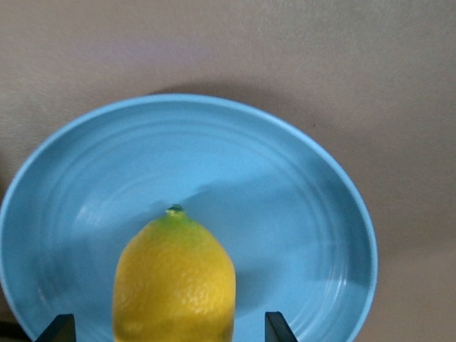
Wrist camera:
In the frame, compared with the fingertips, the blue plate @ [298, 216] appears higher.
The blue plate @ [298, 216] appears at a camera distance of 16.2 cm.
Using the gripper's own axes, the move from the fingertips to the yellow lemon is 0.3 cm right, 2.1 cm up and 2.7 cm back.
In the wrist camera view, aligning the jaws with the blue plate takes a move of 6.4 cm right and 5.2 cm up.
